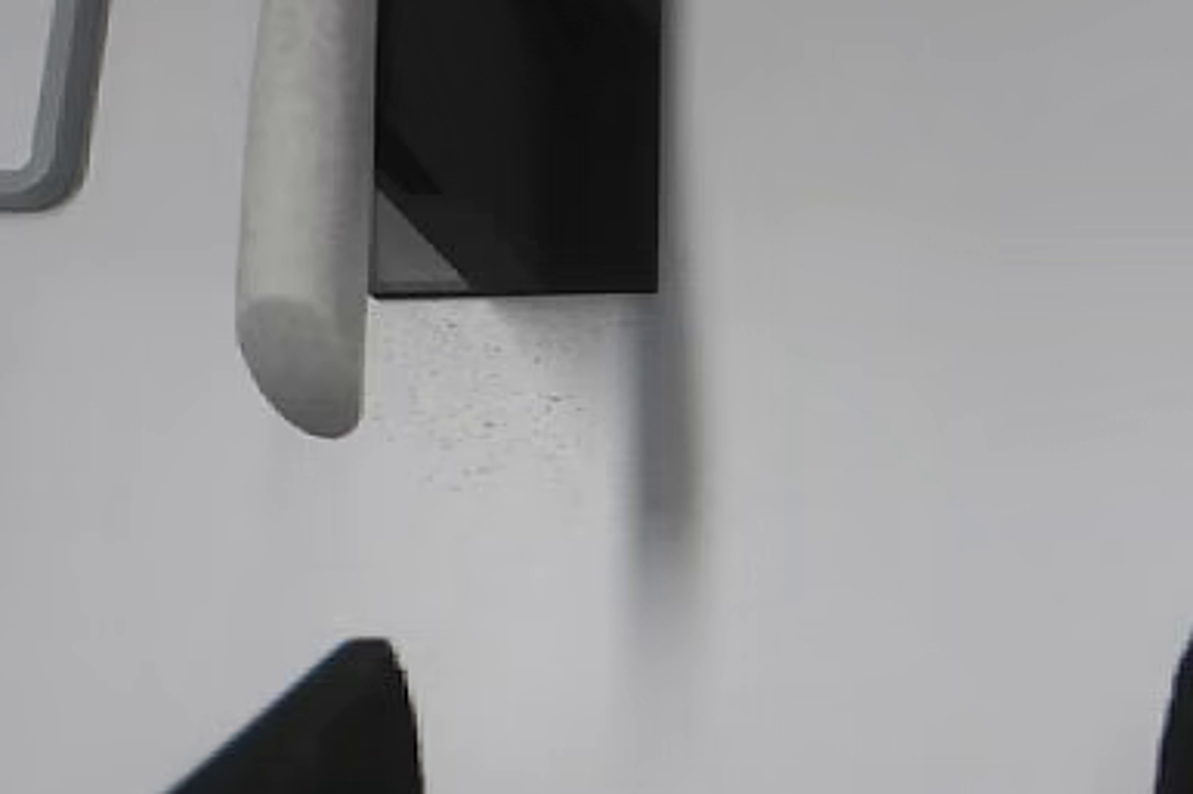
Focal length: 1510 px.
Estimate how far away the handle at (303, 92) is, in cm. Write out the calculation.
Real size ≈ 2.1 cm
Endpoints: (250, 89), (373, 96)
Apparent size = √((373 - 250)² + (96 - 89)²) = 123 px
Distance = focal length · real size / apparent size = 1510 · 2.1 / 123 = 25.8 cm
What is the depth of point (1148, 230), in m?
0.396
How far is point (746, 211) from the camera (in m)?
0.406
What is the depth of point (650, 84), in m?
0.413
